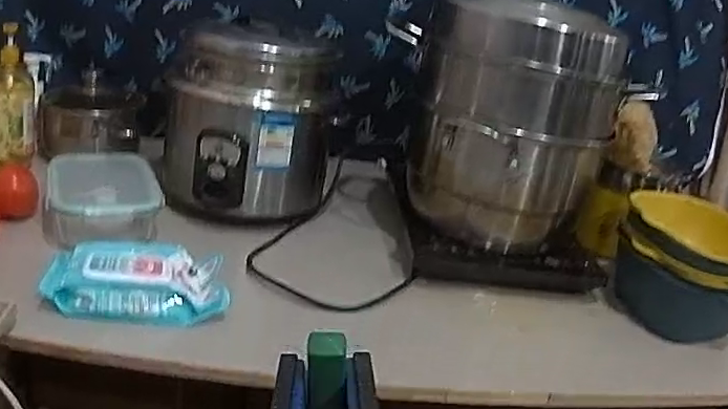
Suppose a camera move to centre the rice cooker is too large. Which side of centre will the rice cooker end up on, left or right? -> right
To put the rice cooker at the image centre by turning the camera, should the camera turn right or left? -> left
